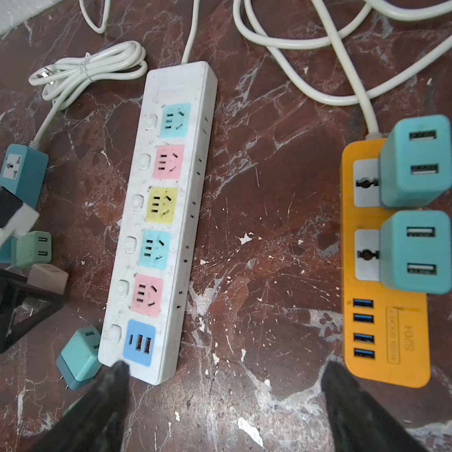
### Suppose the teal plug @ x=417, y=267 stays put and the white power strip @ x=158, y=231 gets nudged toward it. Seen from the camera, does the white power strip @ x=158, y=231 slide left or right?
right

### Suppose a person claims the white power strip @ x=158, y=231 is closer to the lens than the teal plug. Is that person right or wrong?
wrong

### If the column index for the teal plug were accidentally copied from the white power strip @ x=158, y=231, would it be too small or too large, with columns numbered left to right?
too small

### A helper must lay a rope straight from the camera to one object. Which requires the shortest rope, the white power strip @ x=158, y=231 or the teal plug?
the teal plug

